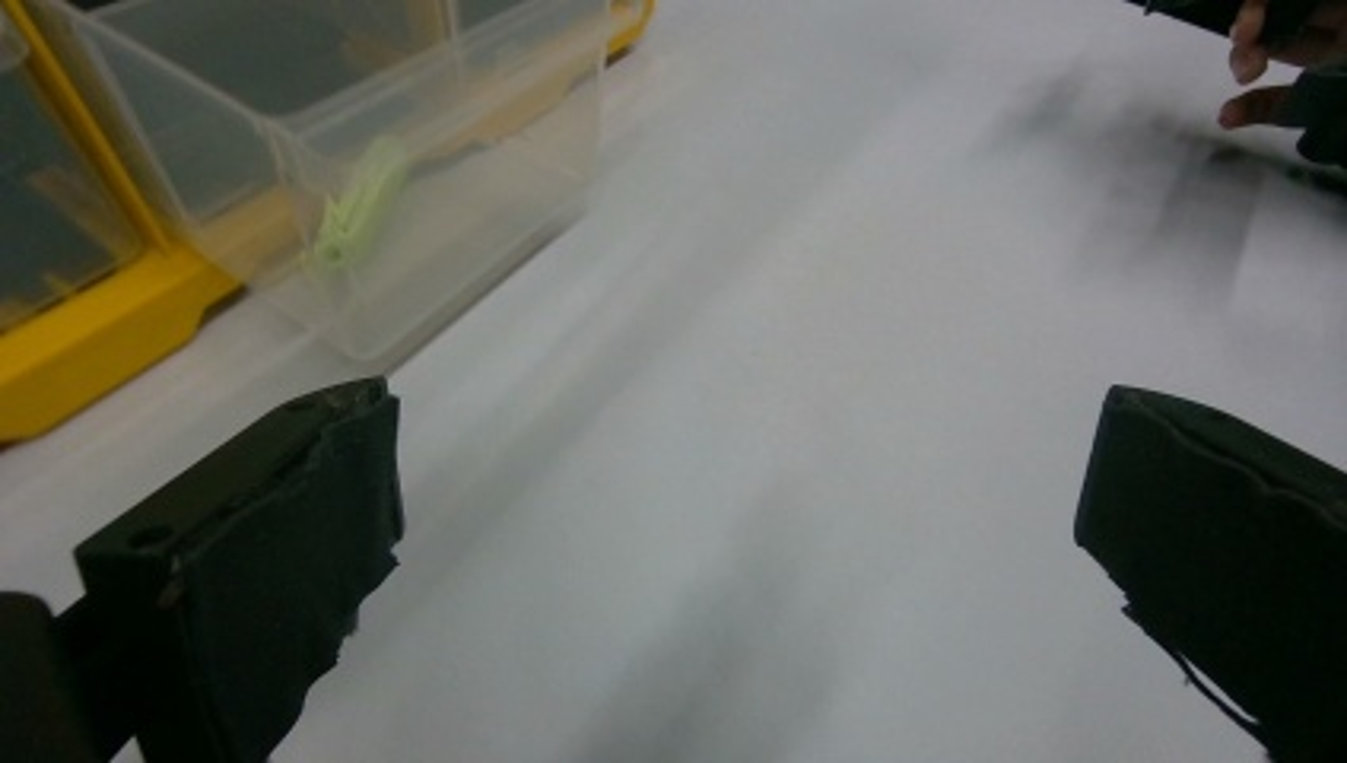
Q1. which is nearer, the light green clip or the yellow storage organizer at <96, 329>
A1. The light green clip.

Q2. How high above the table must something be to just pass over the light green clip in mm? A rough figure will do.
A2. ~90 mm.

